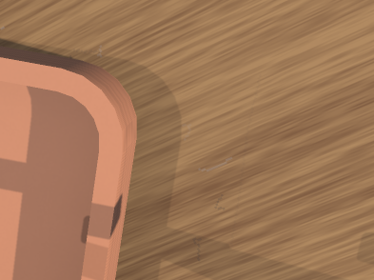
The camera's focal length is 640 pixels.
> How far is the surface at 146,85 from me, looking through this camera? In cm, please. Answer in a sentence.
The photo places the surface at 146,85 at a depth of 15.7 centimetres.
> Tell me the distance between the surface at 111,200 and the surface at 56,240. In cm, please. Reply in plain English.
Straight-line distance, the surface at 111,200 to the surface at 56,240: 2.8 centimetres.
> The surface at 56,240 is how far from the camera? In cm, please. Answer in a sentence.
The photo places the surface at 56,240 at a depth of 16.6 centimetres.
> Give me the range from the camera to the surface at 224,139. In cm, please. Answer in a sentence.
Looking through the camera, the surface at 224,139 is about 15.8 centimetres away.
> Now find how far the surface at 224,139 is from the surface at 292,194. In cm, please. Answer in a sentence.
The Euclidean distance from the surface at 292,194 to the surface at 224,139 measures 2.1 centimetres.
> From the camera's point of view, is the surface at 312,157 more than 20 centimetres away?
no
> does the surface at 111,200 sit further than 6.7 centimetres away from the lens
yes
